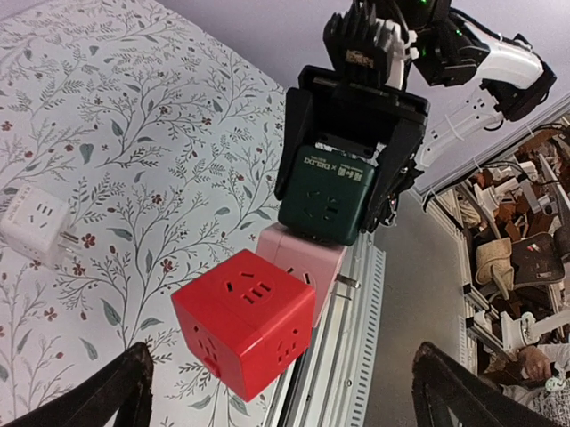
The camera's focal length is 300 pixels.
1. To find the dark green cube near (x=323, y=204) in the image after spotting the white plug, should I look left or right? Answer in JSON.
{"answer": "right"}
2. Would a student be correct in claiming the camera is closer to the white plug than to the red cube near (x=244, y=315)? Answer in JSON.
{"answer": "no"}
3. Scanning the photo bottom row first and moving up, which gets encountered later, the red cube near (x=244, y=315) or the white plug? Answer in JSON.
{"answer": "the white plug"}
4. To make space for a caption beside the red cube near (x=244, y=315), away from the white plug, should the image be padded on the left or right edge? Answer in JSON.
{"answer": "right"}
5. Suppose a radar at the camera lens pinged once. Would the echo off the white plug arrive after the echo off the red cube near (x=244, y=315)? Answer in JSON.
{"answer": "yes"}
